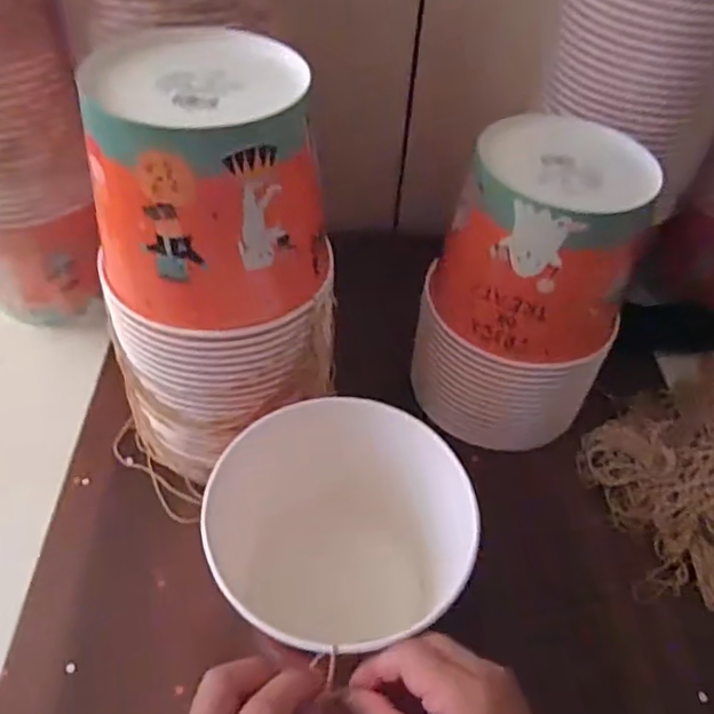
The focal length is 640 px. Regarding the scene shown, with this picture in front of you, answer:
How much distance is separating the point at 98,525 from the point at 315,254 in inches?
10.97

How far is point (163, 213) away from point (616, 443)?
0.41 metres

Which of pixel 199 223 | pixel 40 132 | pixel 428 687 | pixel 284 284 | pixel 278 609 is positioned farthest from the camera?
pixel 40 132

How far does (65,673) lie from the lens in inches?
16.99

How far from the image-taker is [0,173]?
0.51m

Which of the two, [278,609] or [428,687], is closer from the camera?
[428,687]

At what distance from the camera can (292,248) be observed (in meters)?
0.40

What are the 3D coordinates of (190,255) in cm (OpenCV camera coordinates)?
(-9.7, -5.9, 37.1)

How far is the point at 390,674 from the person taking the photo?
0.32 meters

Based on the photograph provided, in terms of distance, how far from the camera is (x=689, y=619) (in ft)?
1.63

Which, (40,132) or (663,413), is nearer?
(40,132)

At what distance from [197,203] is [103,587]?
30.0cm

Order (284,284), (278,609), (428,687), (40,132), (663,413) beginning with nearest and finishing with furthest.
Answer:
(428,687)
(284,284)
(278,609)
(40,132)
(663,413)

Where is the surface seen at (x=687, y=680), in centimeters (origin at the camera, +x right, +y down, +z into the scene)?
(25.3, 24.8, 49.1)

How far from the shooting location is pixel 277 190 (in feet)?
1.19

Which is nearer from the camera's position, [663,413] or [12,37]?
[12,37]

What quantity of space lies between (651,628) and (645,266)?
1.204ft

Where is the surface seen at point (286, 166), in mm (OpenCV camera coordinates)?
(-40, -108, 364)

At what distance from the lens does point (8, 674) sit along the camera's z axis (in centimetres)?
42.9

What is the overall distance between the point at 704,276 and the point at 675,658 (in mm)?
369

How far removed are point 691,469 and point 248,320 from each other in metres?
0.37

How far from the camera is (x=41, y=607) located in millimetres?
459

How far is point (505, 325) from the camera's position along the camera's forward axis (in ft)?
1.58
